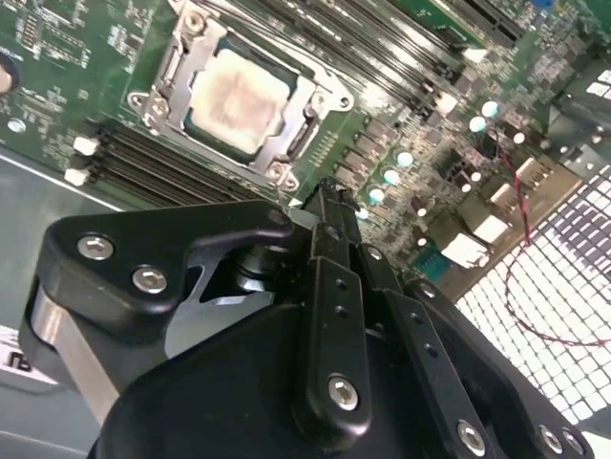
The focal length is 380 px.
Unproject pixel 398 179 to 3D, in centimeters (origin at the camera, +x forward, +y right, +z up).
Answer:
(22.3, 5.6, 2.8)

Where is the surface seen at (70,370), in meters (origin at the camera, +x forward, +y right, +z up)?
(0.070, -0.043, -0.027)

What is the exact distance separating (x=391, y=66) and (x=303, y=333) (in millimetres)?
157

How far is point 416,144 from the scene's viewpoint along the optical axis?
213 millimetres

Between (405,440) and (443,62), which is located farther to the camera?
(443,62)

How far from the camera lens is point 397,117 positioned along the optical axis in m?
0.204

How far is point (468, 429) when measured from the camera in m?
0.065

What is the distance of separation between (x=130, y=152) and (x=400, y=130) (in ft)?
0.492

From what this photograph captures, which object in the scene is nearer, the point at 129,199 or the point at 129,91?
the point at 129,91

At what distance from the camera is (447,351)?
0.331ft

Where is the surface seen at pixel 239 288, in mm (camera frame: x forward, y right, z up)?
(107, -18, -17)

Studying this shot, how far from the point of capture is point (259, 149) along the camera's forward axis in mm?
206

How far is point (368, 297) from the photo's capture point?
10.6 cm

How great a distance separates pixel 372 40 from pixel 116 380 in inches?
7.04

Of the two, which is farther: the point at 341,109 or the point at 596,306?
the point at 341,109

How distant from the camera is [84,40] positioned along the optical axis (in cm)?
18.2

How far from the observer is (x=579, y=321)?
0.523 ft

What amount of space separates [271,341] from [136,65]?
172 millimetres

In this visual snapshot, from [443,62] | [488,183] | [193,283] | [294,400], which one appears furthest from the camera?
[488,183]

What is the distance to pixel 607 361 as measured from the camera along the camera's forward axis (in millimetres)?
144

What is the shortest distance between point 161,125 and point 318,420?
0.606 feet

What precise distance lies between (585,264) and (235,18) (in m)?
0.195

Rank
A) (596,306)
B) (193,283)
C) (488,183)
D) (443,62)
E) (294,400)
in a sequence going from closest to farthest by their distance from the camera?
(294,400)
(193,283)
(596,306)
(443,62)
(488,183)
